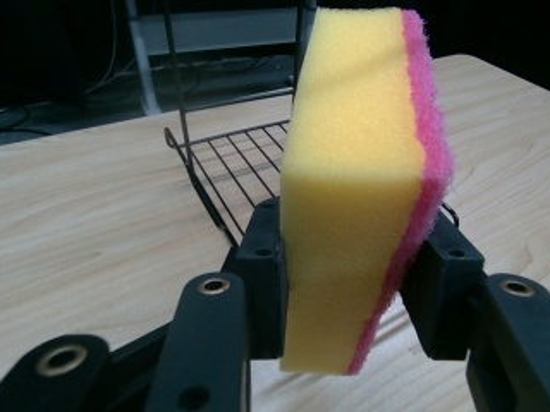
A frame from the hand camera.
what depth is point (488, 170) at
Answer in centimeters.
Point (488, 170) sits about 36.8cm away.

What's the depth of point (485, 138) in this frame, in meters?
That's 0.414m.

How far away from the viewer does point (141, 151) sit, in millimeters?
Roughly 374mm.

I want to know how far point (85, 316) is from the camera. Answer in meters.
Estimated at 0.244m.

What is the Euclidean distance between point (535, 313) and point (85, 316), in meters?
Around 0.252m.

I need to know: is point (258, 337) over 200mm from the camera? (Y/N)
N

